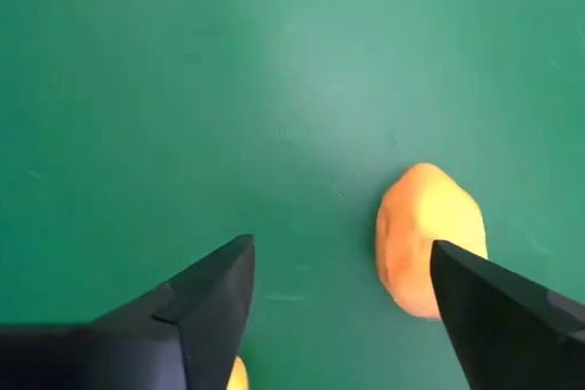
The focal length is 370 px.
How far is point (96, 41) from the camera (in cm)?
21.9
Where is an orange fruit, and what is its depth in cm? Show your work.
Location: (430, 212)
Endpoints: (387, 288), (463, 190)
Size in pixels = √((463 - 387)² + (288 - 190)²) = 124 px
True size ≈ 5.9 cm
Distance = focal length · true size / size in pixels = 370 · 5.9 / 124 = 17.6 cm
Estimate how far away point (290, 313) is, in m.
0.221
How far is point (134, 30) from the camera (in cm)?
21.9
